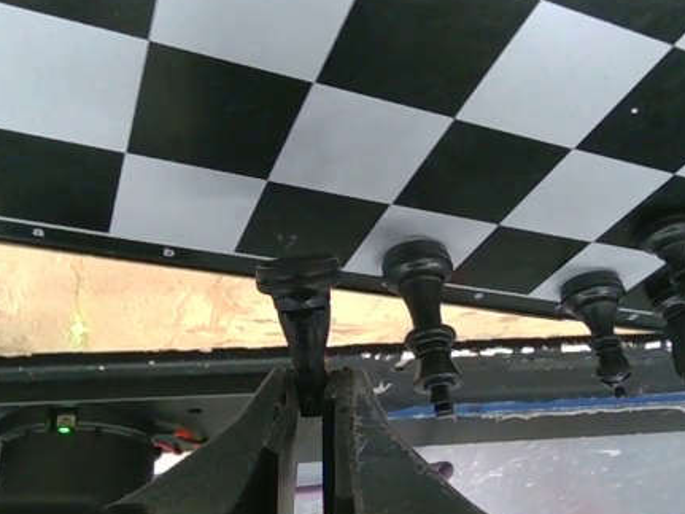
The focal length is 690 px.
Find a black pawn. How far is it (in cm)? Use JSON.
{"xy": [417, 264], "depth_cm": 18.2}
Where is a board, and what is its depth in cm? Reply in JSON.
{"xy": [221, 70], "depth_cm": 12.9}
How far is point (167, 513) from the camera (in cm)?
6.8
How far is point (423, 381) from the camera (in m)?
0.168
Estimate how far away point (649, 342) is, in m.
0.297
